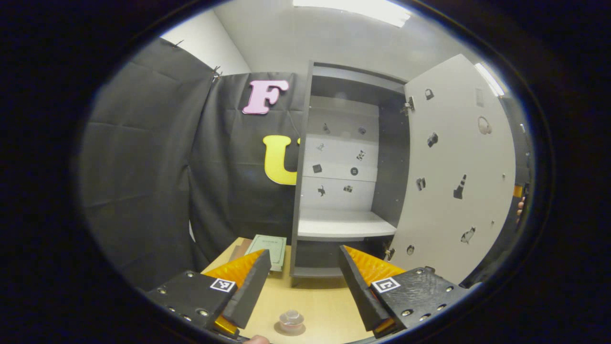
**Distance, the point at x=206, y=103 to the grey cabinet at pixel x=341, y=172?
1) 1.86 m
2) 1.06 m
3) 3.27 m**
2) 1.06 m

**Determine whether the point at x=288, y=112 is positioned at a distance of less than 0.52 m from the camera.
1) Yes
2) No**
2) No

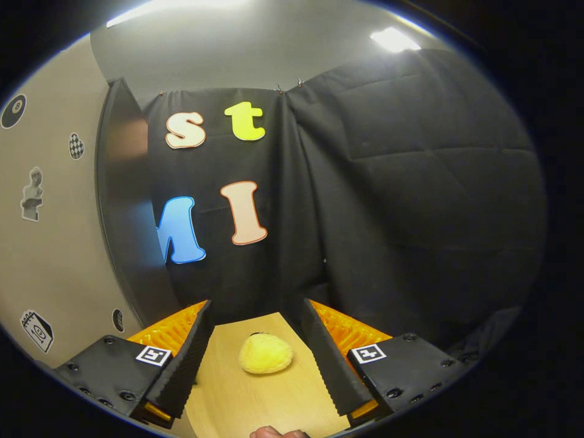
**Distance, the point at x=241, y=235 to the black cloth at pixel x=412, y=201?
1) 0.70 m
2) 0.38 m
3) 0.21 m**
1) 0.70 m

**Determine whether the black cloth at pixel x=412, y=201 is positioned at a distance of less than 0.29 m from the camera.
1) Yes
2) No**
2) No

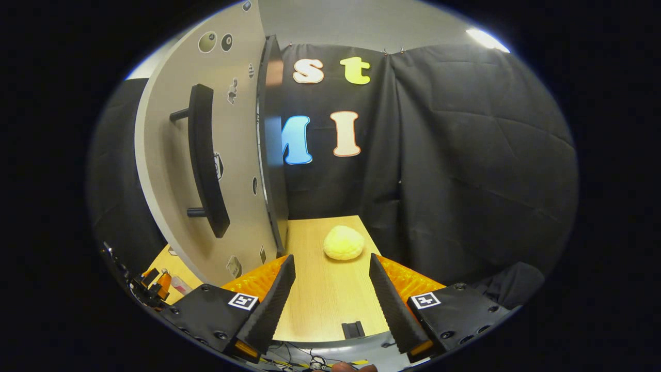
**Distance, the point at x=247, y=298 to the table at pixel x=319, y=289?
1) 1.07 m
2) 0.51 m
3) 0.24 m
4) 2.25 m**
2) 0.51 m

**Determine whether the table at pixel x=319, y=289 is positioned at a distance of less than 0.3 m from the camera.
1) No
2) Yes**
1) No

